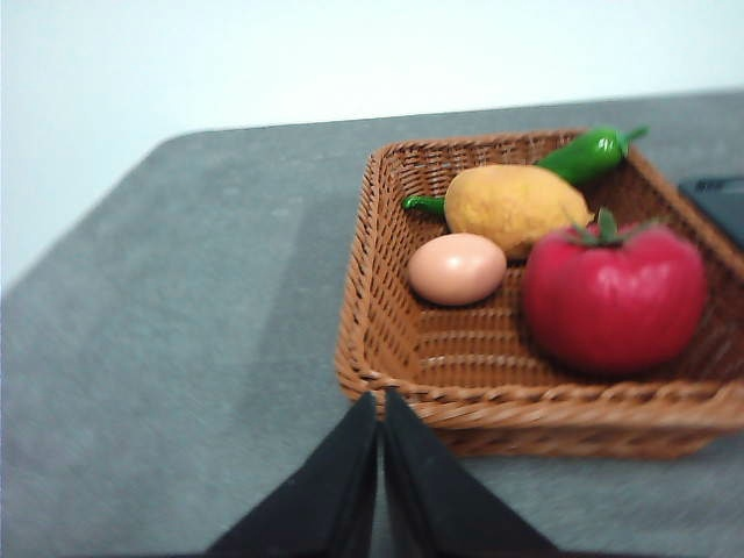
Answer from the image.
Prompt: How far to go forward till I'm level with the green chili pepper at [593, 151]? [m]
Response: 0.27m.

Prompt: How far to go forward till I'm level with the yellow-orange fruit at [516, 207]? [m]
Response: 0.22m.

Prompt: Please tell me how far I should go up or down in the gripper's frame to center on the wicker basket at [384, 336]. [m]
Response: 0.05m down.

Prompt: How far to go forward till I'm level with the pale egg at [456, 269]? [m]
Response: 0.18m.

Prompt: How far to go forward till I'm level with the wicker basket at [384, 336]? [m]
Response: 0.13m.

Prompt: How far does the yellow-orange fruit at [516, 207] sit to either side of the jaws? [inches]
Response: 3in right.

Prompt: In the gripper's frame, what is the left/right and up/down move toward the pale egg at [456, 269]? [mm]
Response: 42mm right and 29mm down.

